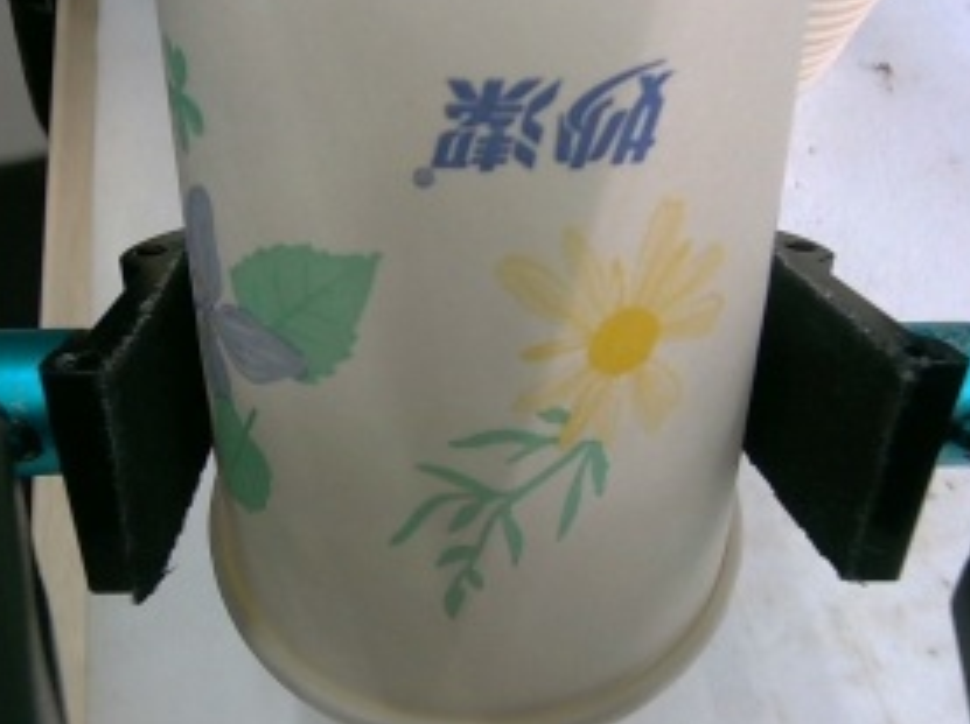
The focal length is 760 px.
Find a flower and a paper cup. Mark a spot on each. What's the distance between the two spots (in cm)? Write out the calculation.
Flower: at (621, 313), depth ~ 7.2 cm
Paper cup: at (481, 78), depth ~ 6.1 cm
Offset in the image plane ~ 2.4 cm
Depth offset = 7.2 - 6.1 = 1.1 cm
Total distance = sqrt(offset in the image plane**2 + depth offset**2) = sqrt(2.4**2 + 1.1**2) = 2.6 cm
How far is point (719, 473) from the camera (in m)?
0.090
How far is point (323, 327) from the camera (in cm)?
7.2
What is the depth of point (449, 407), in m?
0.073
